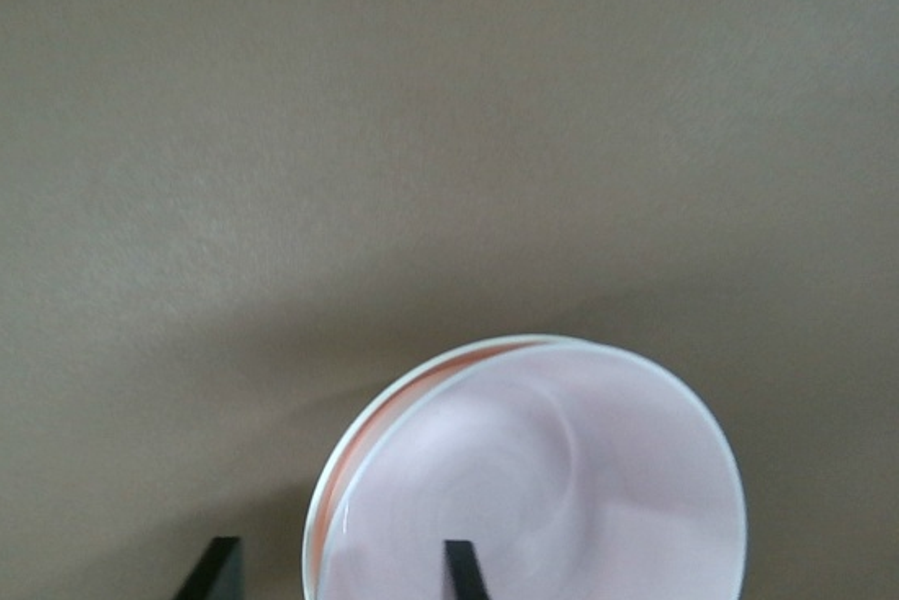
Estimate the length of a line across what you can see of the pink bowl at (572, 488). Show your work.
Physical span ≈ 12.8 cm
Opposite edges: (303, 549), (743, 489)
Span in the image = sqrt((743 - 303)^2 + (549 - 489)^2) = 444 px
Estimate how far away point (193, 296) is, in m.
0.20
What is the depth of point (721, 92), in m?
0.21
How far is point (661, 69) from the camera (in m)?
0.21
